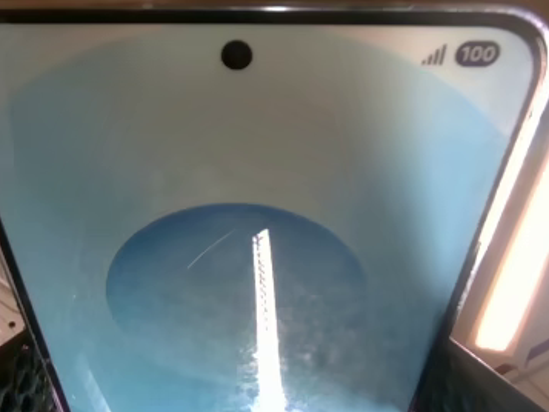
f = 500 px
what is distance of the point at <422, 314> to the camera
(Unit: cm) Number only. 8.0
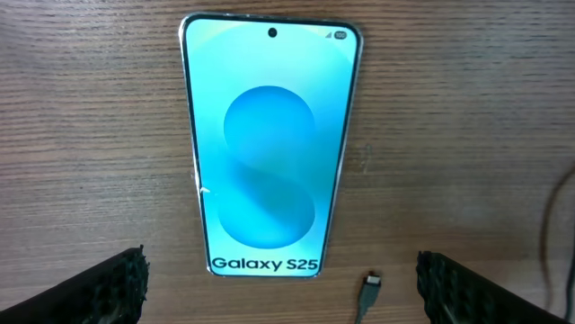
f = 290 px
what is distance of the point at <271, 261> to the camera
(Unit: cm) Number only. 17.6
